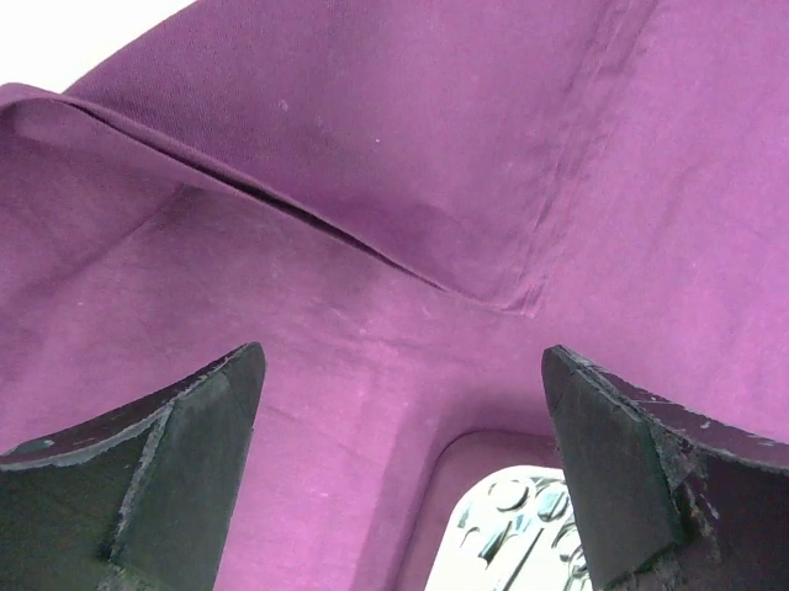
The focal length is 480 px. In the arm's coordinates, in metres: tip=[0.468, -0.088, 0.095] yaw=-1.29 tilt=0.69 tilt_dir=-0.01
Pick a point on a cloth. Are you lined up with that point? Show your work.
Cloth: at (414, 193)
Where the gripper would land if lowered vertically: (369, 305)
Gap right in the image ≈ 0.020 m
Gap up in the image ≈ 0.049 m
Image right, in the arm's axes = (cos(yaw), sin(yaw)) = (cos(-1.29), sin(-1.29)) = (0.277, -0.961)
Image up, in the arm's axes = (-sin(yaw), cos(yaw)) = (0.961, 0.277)
Move = gap right × image right + gap up × image up = 0.020 × (0.277, -0.961) + 0.049 × (0.961, 0.277) = (0.053, -0.006) m
Target = tip + move = (0.468, -0.088) + (0.053, -0.006) = (0.521, -0.094) m
Distance to move = √(0.053² + (-0.006)²) = 0.053 m
Lined up (within 0.02 m)? 0.053 ≥ 0.02, so no
